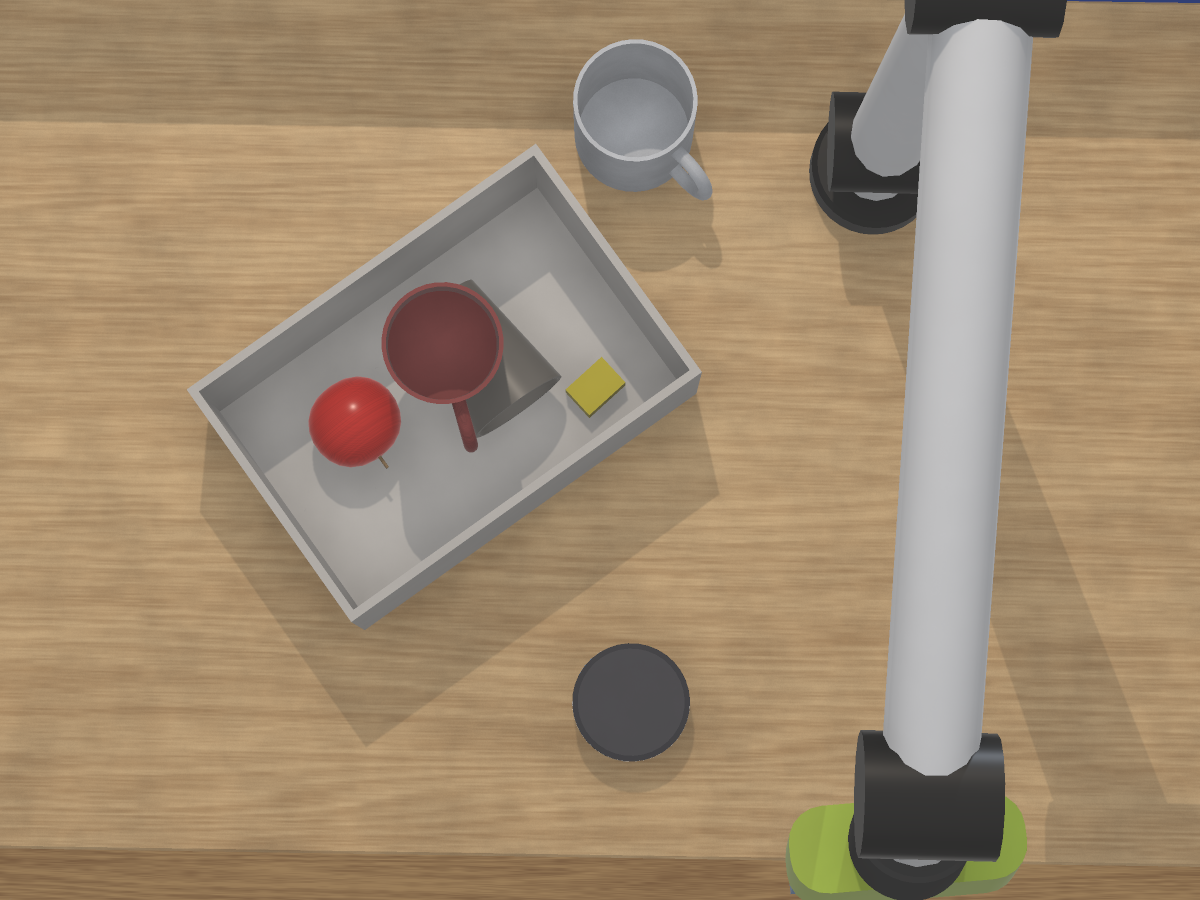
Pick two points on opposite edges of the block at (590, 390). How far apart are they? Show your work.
Physical span ≈ 3.7 cm
Endpoints: (577, 403), (614, 370)
Span in pixels = √((614 - 577)² + (403 - 370)²) = 50 px
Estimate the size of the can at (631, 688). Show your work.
Physical span ≈ 8.5 cm
Endpoints: (631, 643), (631, 761)
Span in pixels = 761 - 643 = 118 px
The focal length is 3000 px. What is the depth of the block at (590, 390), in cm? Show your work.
Depth = focal length × physical span / span in pixels = 3000 × 3.7 / 50 = 222.0 cm
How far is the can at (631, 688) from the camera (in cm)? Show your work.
Depth = focal length × physical span / span in pixels = 3000 × 8.5 / 118 = 216.1 cm
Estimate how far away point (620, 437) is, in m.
2.140
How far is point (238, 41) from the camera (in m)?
2.243
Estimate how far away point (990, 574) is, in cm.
164.7
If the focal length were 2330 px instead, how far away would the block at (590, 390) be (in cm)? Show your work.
Depth = focal length × physical span / span in pixels = 2330 × 3.7 / 50 = 172.4 cm
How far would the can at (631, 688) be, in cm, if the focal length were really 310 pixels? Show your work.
Depth = focal length × physical span / span in pixels = 310 × 8.5 / 118 = 22.3 cm
